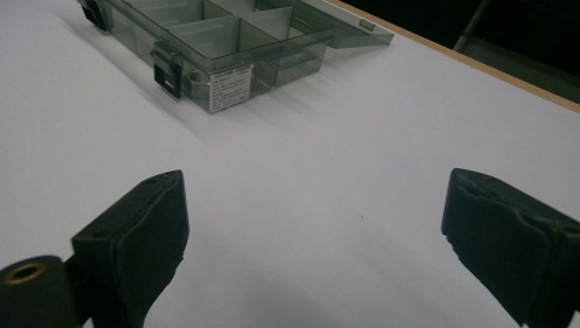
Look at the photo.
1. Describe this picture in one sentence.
Two dark gripper fingers reach over a white surface, with an open, see-through grey compartment box near the top.
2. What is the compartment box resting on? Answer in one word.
Table
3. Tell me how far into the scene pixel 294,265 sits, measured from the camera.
0.137 meters.
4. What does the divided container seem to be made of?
Translucent grey plastic
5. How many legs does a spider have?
A spider has eight legs.
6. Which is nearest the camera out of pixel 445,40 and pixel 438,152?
Pixel 438,152.
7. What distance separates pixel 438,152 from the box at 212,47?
0.191 meters.
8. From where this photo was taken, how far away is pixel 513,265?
0.068 meters.
